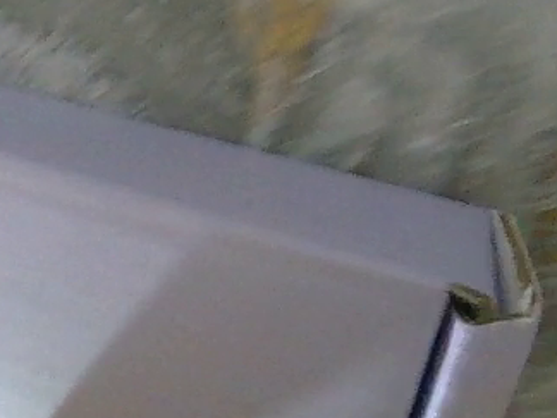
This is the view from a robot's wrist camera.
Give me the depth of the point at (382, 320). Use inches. about 2.9in
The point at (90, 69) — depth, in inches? about 4.4in
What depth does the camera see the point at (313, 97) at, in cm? about 10.3cm
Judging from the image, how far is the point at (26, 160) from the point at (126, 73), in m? about 0.035m
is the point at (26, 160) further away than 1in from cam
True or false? true
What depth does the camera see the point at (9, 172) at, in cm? about 7.9cm
